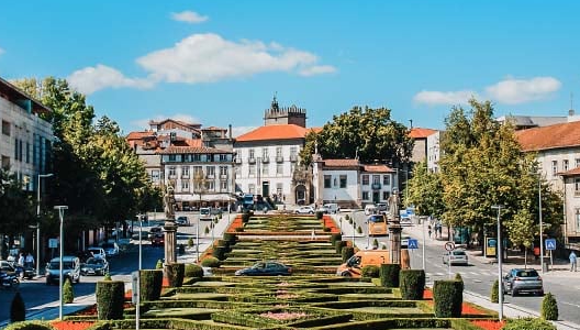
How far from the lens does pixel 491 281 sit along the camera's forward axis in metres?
59.0

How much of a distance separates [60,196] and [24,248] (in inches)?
246

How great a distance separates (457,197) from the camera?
78.2 meters

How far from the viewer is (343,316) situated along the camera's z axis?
33.5 m

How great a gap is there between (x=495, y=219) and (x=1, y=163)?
39.5 metres

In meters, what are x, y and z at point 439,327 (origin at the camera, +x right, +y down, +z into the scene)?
(5.59, 6.05, 33.81)

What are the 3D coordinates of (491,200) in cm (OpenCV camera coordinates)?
(1644, 291, 7396)

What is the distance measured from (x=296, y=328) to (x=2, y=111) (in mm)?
45338

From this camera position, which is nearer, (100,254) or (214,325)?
(214,325)

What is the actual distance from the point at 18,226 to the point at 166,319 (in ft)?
54.7

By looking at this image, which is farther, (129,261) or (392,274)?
(129,261)

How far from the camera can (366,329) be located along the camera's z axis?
107 feet

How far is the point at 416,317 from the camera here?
34.5 m

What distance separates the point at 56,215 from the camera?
71.6 m

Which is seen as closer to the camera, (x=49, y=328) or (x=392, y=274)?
(x=49, y=328)

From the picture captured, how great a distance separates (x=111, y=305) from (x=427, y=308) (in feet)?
42.6

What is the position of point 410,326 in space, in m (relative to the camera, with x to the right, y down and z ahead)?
(4.50, 6.03, 33.91)

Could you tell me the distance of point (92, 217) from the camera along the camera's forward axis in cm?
7551

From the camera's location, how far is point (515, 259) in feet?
256

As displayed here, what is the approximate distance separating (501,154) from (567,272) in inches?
499

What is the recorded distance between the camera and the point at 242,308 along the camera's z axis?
1418 inches

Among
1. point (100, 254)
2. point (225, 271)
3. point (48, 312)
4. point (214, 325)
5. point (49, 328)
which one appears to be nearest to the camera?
point (49, 328)

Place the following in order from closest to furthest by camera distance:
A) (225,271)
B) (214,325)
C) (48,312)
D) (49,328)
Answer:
(49,328), (214,325), (48,312), (225,271)
